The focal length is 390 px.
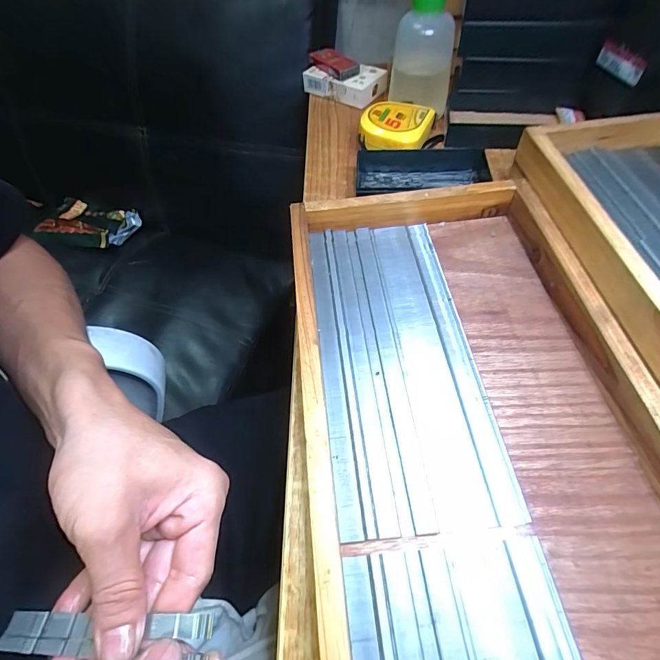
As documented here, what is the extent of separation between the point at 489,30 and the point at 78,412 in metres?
0.480

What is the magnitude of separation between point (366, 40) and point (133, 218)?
2.054 ft

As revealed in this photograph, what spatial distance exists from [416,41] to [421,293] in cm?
27.3

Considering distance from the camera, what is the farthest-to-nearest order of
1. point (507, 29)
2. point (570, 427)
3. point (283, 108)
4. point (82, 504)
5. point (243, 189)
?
point (243, 189), point (283, 108), point (507, 29), point (570, 427), point (82, 504)

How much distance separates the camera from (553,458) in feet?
0.735

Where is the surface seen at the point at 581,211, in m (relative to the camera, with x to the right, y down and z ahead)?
(0.170, -0.080, 0.262)

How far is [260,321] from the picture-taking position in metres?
0.751

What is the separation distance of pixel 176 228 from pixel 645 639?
1104 mm

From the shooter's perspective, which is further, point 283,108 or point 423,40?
point 283,108

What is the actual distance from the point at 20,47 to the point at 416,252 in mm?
1062

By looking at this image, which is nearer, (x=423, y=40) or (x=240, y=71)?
(x=423, y=40)

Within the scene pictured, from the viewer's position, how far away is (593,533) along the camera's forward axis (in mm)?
202

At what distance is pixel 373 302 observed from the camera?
292mm

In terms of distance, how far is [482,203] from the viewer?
1.077 ft

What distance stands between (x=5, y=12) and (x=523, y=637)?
1.333m

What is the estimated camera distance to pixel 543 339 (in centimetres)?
26.9

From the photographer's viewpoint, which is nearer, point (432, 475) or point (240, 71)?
point (432, 475)

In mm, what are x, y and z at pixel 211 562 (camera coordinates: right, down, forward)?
(-64, 126, 209)

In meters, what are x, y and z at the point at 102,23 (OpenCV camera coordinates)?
(-0.434, -0.584, 0.735)

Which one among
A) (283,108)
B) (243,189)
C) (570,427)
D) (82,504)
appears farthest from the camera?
(243,189)

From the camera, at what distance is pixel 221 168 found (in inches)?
31.55

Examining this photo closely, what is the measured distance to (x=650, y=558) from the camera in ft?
0.637

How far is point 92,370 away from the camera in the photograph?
0.239 meters
